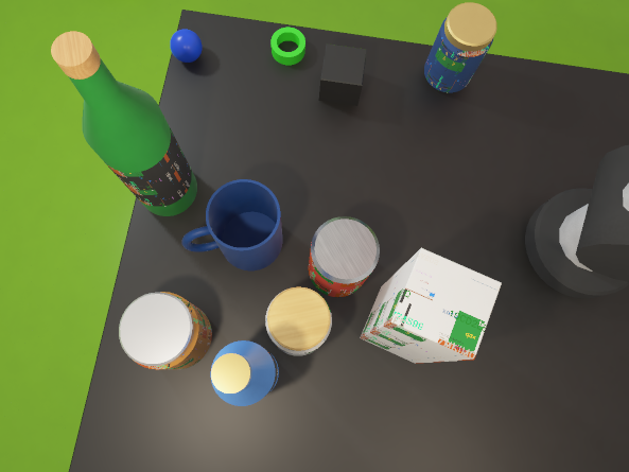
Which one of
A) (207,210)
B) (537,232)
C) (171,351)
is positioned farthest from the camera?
(537,232)

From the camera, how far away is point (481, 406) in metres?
0.614

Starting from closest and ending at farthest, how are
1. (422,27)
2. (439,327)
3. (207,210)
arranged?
1. (439,327)
2. (207,210)
3. (422,27)

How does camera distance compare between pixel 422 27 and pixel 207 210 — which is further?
pixel 422 27

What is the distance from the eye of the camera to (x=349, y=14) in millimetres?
1695

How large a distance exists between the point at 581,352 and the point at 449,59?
1.313 ft

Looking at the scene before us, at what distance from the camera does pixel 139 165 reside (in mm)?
503

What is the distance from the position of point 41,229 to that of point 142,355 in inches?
45.52

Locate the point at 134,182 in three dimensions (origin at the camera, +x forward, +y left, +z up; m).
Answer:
(0.543, 0.192, 0.056)

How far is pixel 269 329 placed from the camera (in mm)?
530

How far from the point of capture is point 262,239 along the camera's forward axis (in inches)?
25.69

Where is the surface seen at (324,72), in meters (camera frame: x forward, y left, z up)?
(0.661, -0.012, 0.210)

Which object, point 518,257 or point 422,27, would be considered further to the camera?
point 422,27

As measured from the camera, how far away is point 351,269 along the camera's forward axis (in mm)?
539

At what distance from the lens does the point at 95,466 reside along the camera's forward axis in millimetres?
581

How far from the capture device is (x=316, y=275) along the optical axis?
0.571 m

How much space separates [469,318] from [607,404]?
1.067 feet

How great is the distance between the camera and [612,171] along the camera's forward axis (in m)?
0.538

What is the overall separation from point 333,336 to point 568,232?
0.308 meters

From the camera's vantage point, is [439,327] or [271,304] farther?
[271,304]

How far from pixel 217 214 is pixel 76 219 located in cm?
106.0

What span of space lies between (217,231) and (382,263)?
211 mm

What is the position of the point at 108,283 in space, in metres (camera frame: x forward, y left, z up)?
(1.438, 0.582, -0.135)
